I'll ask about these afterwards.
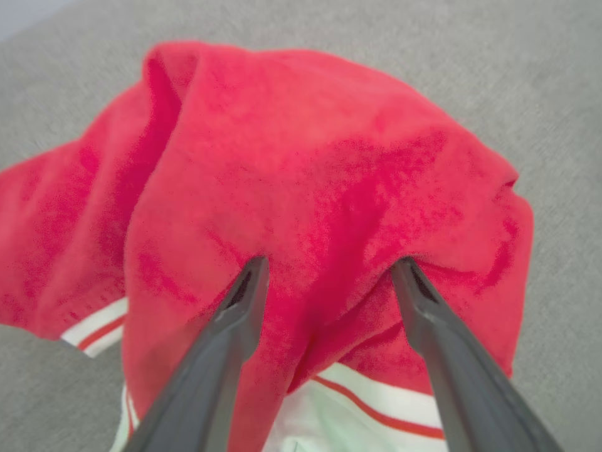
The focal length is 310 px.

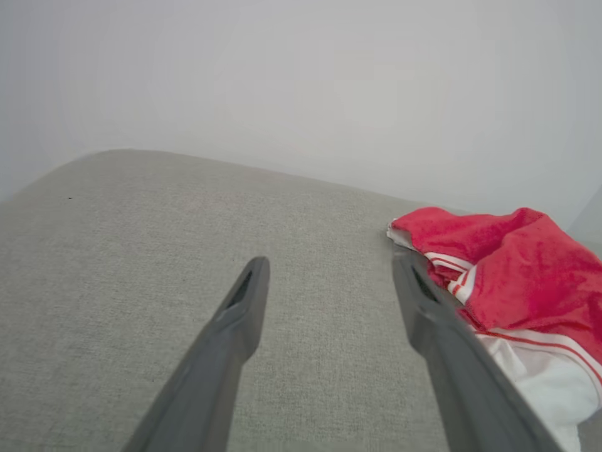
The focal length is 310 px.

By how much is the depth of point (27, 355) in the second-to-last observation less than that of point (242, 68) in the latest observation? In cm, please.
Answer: 39.0 cm
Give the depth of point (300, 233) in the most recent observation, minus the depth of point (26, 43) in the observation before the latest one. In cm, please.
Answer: 11.7 cm
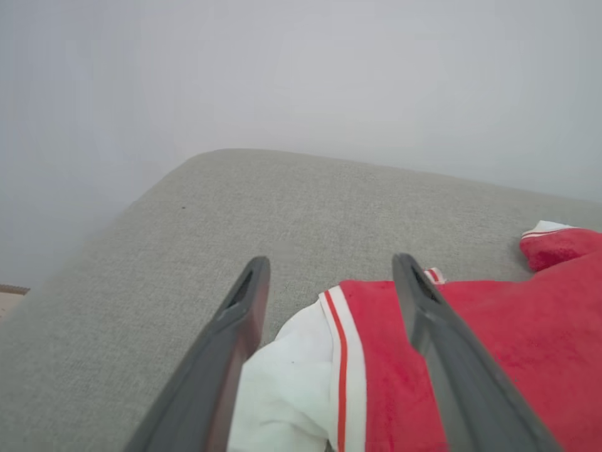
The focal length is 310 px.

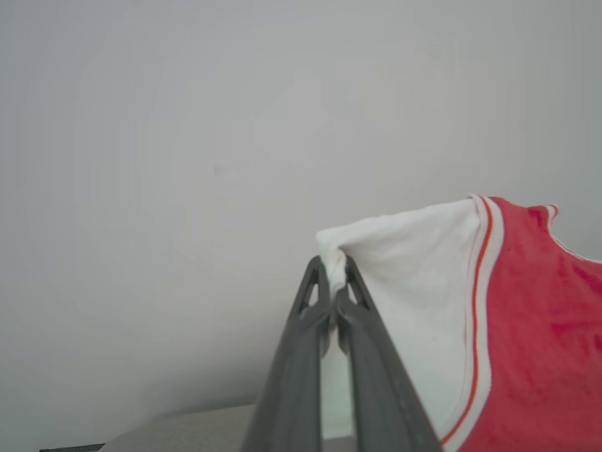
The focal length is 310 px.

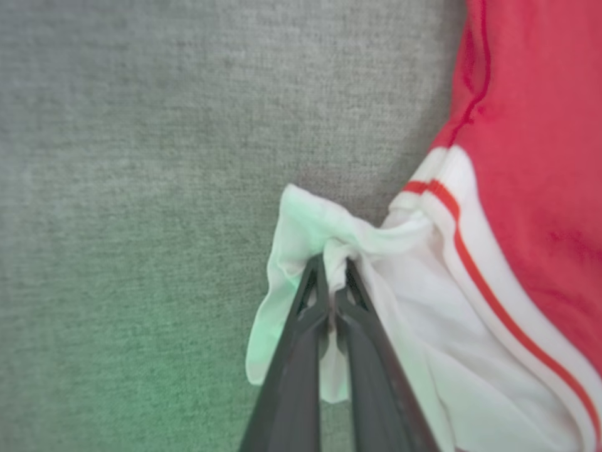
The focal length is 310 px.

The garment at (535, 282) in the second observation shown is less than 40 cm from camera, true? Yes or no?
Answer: Yes
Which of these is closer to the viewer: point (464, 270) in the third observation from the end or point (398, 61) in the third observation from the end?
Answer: Point (464, 270) in the third observation from the end
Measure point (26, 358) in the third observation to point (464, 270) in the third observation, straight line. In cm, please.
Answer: ~34.1 cm
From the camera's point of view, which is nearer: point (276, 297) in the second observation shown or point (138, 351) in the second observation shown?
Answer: Point (138, 351) in the second observation shown
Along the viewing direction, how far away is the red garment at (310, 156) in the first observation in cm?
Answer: ~9.9 cm
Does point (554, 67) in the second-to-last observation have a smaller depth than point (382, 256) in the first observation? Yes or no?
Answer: No
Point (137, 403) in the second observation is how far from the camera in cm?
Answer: ~19.3 cm
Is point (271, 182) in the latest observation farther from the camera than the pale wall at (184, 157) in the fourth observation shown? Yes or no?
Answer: No
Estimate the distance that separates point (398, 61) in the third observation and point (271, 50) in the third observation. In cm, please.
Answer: ~21.1 cm
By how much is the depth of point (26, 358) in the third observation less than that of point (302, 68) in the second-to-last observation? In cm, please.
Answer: 8.0 cm
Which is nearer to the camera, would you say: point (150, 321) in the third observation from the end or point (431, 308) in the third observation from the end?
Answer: Point (431, 308) in the third observation from the end
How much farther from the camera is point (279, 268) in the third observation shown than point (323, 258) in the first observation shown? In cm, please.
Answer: 16.4 cm
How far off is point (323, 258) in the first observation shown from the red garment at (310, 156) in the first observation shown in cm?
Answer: ~3.5 cm
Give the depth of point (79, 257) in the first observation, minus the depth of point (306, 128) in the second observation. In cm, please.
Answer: -48.6 cm
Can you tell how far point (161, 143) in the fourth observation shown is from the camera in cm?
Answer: ~35.5 cm
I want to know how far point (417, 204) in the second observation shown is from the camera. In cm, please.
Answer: ~45.4 cm
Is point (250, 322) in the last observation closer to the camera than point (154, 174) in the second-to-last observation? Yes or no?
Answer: Yes
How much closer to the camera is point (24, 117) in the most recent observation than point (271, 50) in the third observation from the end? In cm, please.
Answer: 43.2 cm
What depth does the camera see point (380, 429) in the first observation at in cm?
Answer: ~11.7 cm
